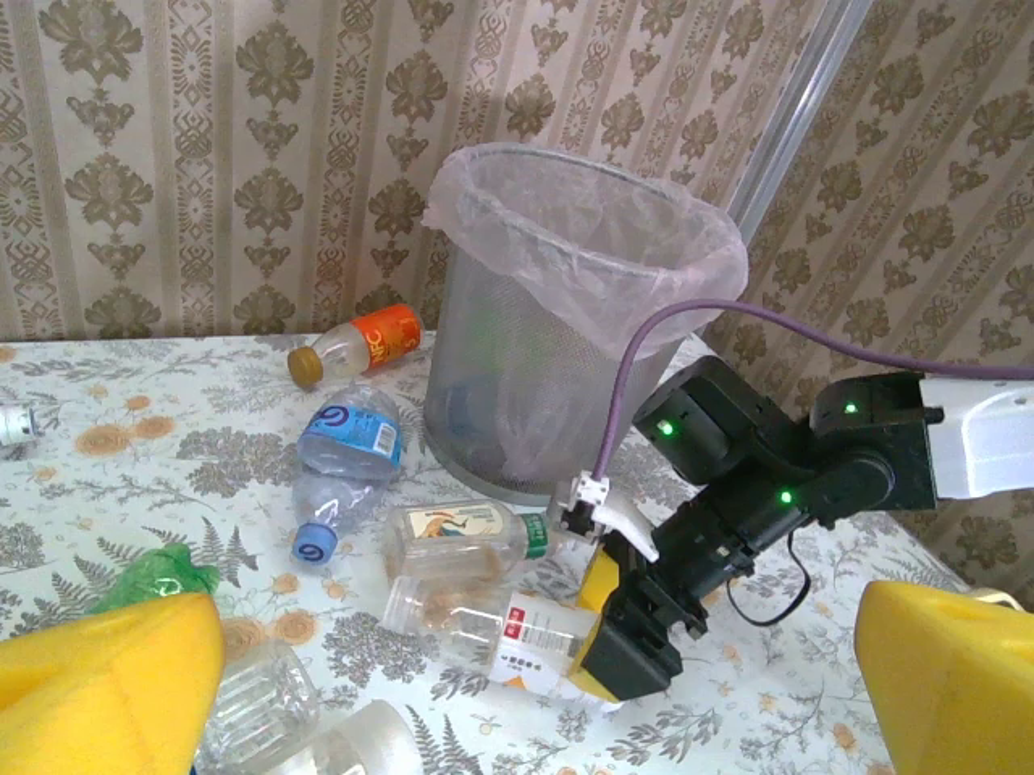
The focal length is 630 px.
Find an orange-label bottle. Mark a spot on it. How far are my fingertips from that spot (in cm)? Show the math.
Where the fingertips would meet: pixel (534, 618), depth ≈ 9.4 cm
Orange-label bottle: pixel (393, 330), depth ≈ 71.8 cm
Ahead = object depth - fingertip depth = 71.8 - 9.4 = 62.4 cm
Right of the fingertips ≈ -14.9 cm
Down from the fingertips ≈ -10.1 cm
Total distance = √(ahead² + right² + down²) = √(62.4² + (-14.9)² + (-10.1)²) = 64.9 cm
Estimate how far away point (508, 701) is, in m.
0.465
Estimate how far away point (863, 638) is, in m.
0.093
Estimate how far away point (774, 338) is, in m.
0.992
